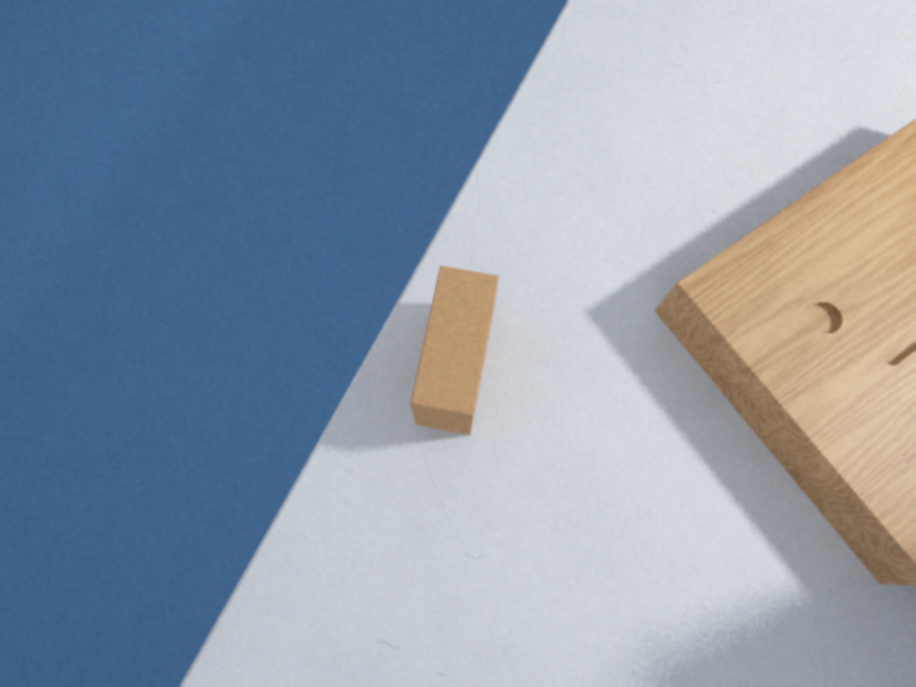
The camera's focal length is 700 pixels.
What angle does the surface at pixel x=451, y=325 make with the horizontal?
0°
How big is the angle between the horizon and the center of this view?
73°
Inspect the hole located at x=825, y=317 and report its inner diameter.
1.7 centimeters
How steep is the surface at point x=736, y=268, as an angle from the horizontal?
0°
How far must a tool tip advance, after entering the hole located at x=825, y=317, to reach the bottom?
0.5 centimeters
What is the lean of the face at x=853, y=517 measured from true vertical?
0°
